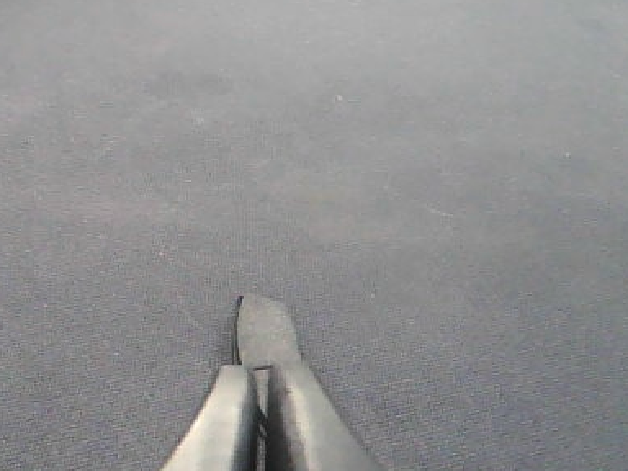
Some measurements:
**From the camera's viewpoint, is point (298, 71) closer in than point (105, 314)? True or false?**
False

**From where the camera stands, is point (49, 48) or point (411, 388) closer?**
Point (411, 388)

**Let me know the depth of point (180, 18).**
738 mm

**At what distance from the camera does point (41, 193) appear?**
512 mm

**Find the distance between point (396, 133) and the camera.**
627 mm

